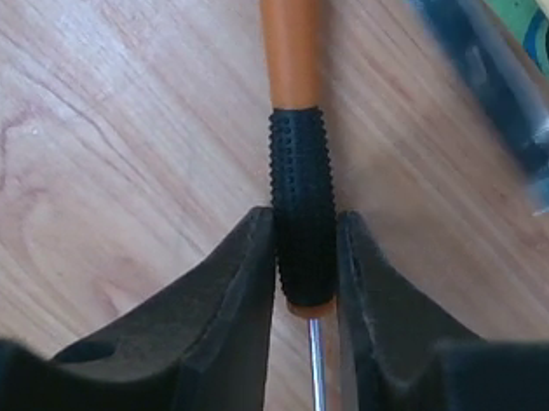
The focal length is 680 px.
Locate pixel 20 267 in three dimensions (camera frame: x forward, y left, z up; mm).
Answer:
(168, 60, -14)

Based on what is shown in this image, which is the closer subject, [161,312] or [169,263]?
[161,312]

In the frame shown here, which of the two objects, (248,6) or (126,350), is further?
(248,6)

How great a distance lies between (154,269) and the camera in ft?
0.535

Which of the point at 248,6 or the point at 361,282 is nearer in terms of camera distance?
the point at 361,282

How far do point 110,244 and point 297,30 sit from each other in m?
0.068

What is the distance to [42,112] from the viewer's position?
0.155m

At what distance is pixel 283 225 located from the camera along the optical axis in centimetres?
14.2

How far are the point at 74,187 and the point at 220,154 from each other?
3.5cm

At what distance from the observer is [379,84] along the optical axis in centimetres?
14.1

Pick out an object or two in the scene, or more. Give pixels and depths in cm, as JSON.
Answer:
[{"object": "small screwdriver", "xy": [291, 39], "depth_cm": 13.1}]

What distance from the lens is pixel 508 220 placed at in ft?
0.479

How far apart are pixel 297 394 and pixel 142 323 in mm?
87

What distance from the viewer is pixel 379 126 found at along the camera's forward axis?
0.144 meters

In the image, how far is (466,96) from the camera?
0.457 feet

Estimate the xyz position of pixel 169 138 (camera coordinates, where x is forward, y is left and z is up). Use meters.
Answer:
(0.152, 0.023, 0.015)

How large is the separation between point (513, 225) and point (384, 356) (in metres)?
0.084

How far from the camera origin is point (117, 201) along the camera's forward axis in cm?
15.9
